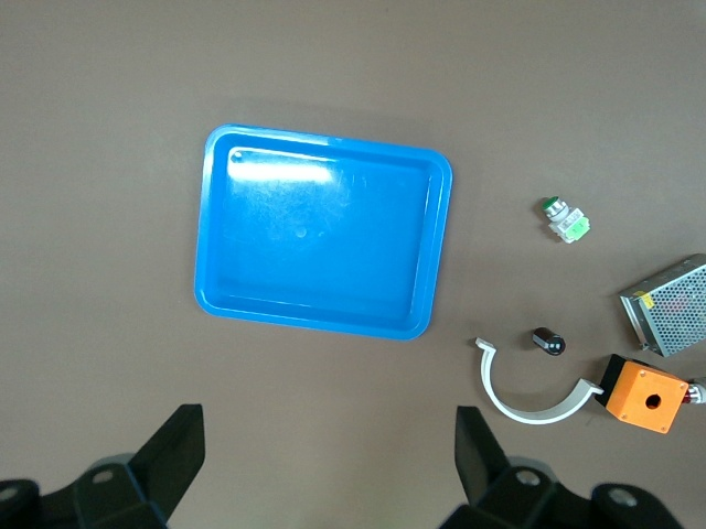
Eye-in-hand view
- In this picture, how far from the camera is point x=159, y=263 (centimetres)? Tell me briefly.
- From where the picture was taken, point x=159, y=263 is about 61.9 centimetres away.
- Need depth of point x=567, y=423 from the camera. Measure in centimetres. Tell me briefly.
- In this image, the depth of point x=567, y=423 is roughly 64.9 centimetres.
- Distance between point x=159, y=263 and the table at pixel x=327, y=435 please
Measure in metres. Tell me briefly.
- Going straight from point x=159, y=263 to the table at pixel x=327, y=435 covers 0.360 metres.
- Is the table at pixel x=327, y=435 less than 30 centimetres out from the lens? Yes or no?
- No
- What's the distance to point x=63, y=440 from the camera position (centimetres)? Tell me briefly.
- The depth of point x=63, y=440 is 66.2 centimetres.
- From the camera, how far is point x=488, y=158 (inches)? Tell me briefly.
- From where the picture was taken, point x=488, y=158 is about 23.3 inches away.
